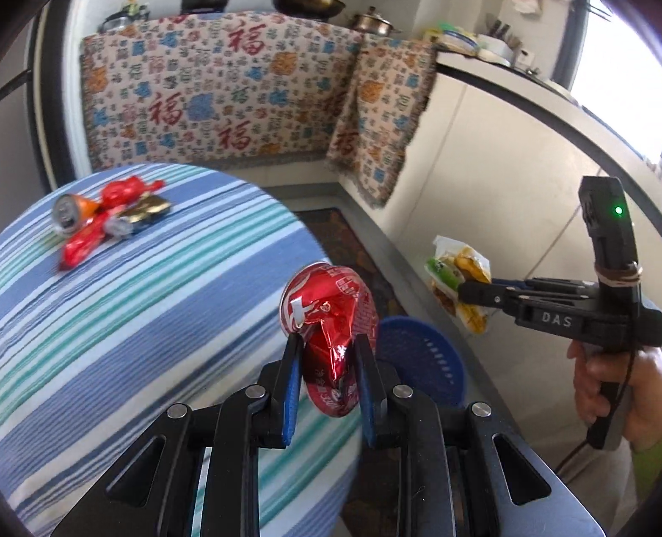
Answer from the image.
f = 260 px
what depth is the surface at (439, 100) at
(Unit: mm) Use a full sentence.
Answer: The surface at (439, 100) has a depth from the camera of 565 mm.
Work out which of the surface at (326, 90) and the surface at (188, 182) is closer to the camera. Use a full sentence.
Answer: Weighing the surface at (326, 90) against the surface at (188, 182) for camera distance, the nearer is the surface at (188, 182).
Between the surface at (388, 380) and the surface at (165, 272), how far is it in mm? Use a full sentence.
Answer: The distance from the surface at (165, 272) to the surface at (388, 380) is 229 mm.
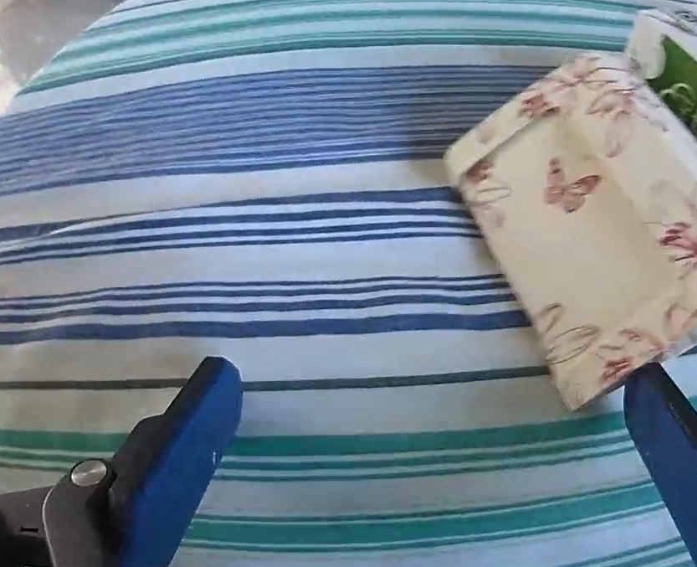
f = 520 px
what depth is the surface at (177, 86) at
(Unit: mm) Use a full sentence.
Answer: The surface at (177, 86) has a depth from the camera of 176 mm.
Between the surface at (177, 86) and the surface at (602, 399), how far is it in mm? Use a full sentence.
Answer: The distance from the surface at (602, 399) to the surface at (177, 86) is 172 mm.
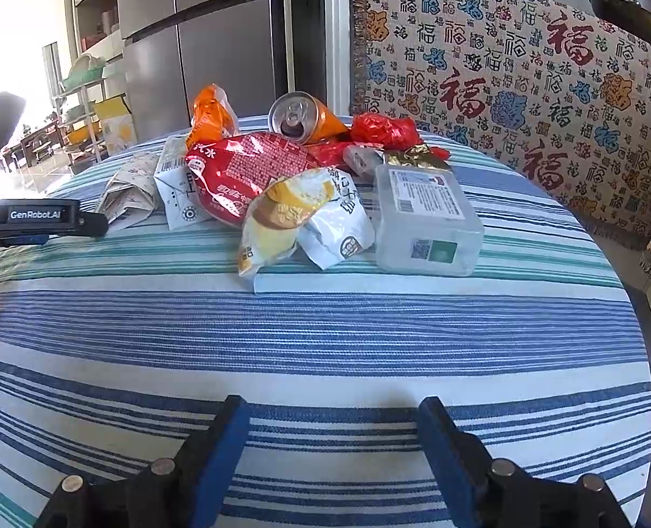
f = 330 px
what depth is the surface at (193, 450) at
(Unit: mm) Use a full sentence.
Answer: The surface at (193, 450) has a depth from the camera of 72 mm.
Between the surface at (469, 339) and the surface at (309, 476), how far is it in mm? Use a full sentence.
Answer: The distance from the surface at (309, 476) to the surface at (469, 339) is 95 mm.
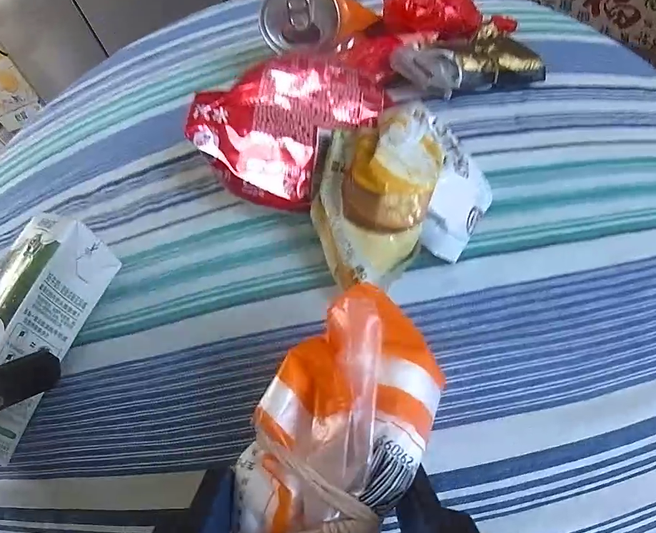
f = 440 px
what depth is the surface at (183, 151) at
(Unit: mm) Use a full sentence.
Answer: The surface at (183, 151) has a depth from the camera of 262 mm.
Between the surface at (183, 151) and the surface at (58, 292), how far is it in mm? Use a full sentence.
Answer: The distance from the surface at (58, 292) to the surface at (183, 151) is 121 mm.
